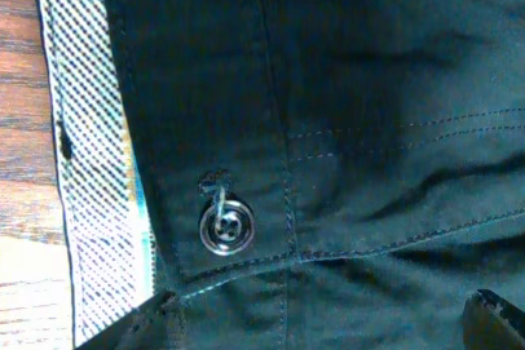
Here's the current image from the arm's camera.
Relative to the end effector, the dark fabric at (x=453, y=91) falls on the right.
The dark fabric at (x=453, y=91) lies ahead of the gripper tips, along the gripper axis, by 6.8 centimeters.
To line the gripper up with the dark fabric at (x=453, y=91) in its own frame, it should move 4.4 centimeters right and 3.2 centimeters up.
